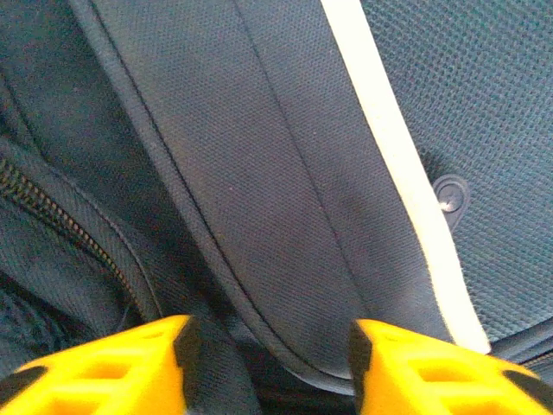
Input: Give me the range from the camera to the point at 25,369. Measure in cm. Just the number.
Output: 6.2
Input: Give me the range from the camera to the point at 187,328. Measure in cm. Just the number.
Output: 8.4
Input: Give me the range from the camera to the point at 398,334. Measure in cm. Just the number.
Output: 7.9
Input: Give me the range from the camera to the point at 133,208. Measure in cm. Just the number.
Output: 11.9
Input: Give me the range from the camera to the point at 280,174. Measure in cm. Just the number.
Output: 10.2
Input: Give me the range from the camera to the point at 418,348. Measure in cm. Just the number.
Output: 7.2
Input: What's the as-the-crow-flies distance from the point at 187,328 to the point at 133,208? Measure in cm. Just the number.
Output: 5.3
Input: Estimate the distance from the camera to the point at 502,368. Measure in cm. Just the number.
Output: 6.4
